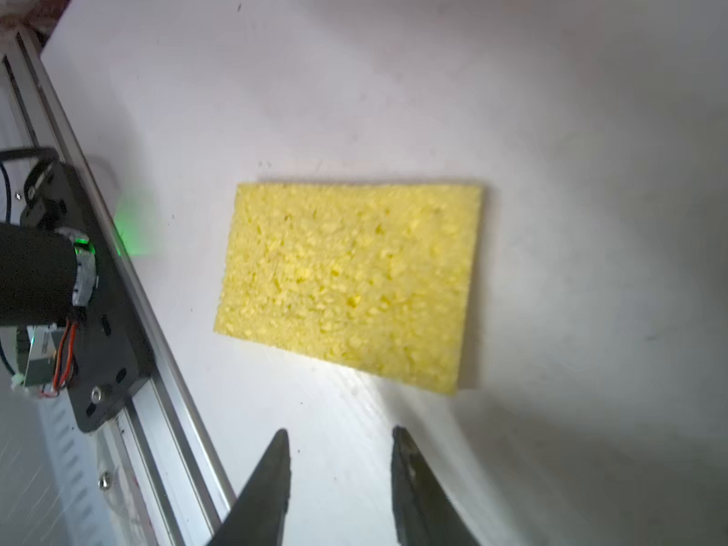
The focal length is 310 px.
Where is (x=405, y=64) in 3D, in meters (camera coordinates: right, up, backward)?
(0.019, 0.094, -0.149)

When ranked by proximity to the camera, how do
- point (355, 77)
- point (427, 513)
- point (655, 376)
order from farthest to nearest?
point (355, 77)
point (655, 376)
point (427, 513)

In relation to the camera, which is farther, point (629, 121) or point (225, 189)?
point (225, 189)

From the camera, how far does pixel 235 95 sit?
0.185 meters

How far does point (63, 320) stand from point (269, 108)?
194mm

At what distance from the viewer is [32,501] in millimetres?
212

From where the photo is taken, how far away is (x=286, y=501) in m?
0.089

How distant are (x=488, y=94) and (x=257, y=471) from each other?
15.4cm

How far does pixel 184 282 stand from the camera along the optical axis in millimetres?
185

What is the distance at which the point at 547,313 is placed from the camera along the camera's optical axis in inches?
4.76

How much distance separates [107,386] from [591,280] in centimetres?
26.2

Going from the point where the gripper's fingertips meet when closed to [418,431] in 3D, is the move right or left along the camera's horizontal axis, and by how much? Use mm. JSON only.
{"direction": "right", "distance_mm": 29}

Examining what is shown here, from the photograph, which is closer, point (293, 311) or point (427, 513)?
point (427, 513)

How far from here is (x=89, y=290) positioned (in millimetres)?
197

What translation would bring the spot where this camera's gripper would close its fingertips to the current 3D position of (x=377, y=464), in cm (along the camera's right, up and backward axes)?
(1.2, -2.8, -4.0)

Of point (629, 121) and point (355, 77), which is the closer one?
point (629, 121)

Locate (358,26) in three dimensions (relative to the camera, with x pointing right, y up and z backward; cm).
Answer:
(-0.3, 12.1, -16.0)

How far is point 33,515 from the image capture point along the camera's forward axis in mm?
210

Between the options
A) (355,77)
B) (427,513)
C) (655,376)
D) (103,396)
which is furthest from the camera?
(103,396)

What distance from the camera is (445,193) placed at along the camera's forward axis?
0.129 m

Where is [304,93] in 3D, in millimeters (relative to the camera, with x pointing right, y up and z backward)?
(-34, 93, -167)

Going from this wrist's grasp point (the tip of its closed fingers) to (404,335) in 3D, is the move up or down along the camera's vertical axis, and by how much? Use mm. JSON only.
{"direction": "up", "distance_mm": 26}

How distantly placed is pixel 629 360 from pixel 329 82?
0.562 ft

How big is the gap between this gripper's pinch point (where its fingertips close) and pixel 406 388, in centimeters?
4.6

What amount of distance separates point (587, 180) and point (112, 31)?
0.362 m

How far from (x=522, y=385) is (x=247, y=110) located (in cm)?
19.4

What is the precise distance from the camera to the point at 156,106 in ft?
0.693
